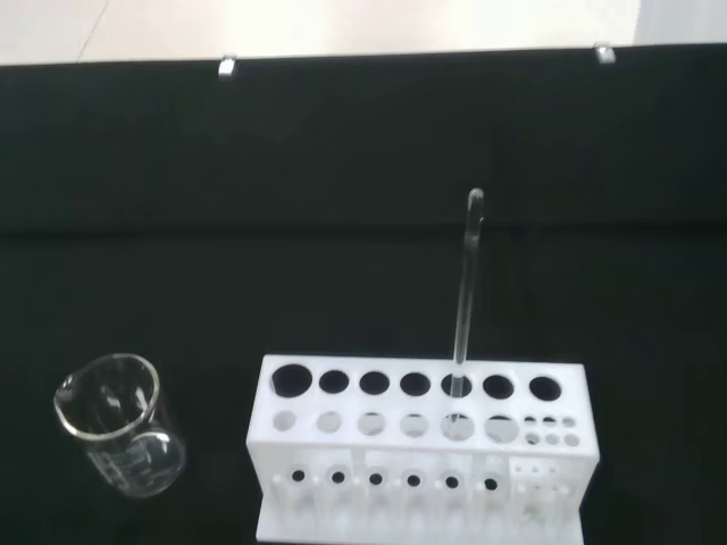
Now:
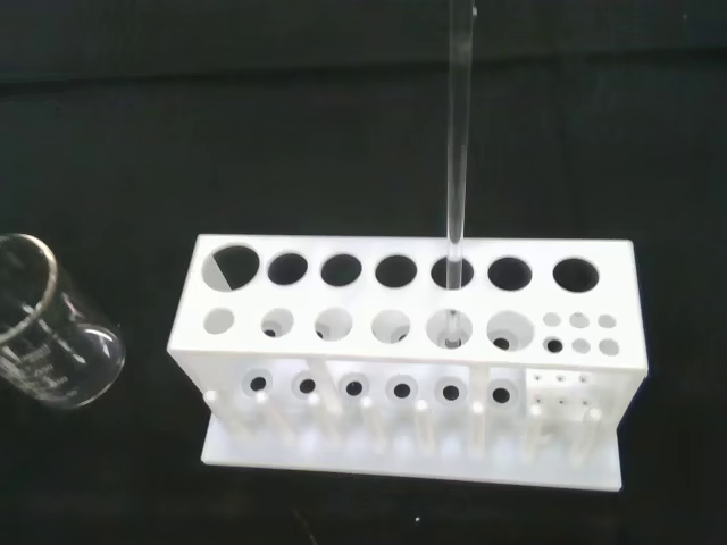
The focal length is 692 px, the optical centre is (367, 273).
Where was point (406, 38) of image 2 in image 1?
[402, 204]
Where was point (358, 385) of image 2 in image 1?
[378, 476]
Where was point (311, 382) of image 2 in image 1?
[341, 474]
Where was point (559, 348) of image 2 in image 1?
[536, 441]
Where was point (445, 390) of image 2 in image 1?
[448, 480]
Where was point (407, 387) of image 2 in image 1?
[417, 478]
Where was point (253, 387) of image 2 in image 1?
[295, 479]
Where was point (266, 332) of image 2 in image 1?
[321, 429]
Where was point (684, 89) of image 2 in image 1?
[616, 250]
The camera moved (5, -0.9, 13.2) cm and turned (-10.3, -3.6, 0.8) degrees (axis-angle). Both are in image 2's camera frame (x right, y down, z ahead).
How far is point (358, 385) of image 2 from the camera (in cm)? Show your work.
Same point in image 1: (378, 476)
Lens distortion: small
Without the rotation = (378, 476) rotated by (10.3, 3.6, -0.8) degrees = (422, 346)
Shift in x = 422 - 358 = 64 px
Pixels from centre = 422 - 367 = 55 px
Depth = (focal length * move right - pixels from centre * move ahead) / shift = (692 * 5 - 55 * 13.2) / 64 = (3460 - 726) / 64 = 2734 / 64 = 42.7 cm
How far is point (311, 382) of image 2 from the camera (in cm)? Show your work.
Same point in image 1: (341, 474)
Lens distortion: small
Without the rotation = (341, 474) rotated by (10.3, 3.6, -0.8) degrees = (387, 344)
Shift in x = 387 - 311 = 76 px
Pixels from centre = 387 - 367 = 20 px
Depth = (focal length * move right - pixels from centre * move ahead) / shift = (692 * 5 - 20 * 13.2) / 76 = (3460 - 264) / 76 = 3196 / 76 = 42.1 cm
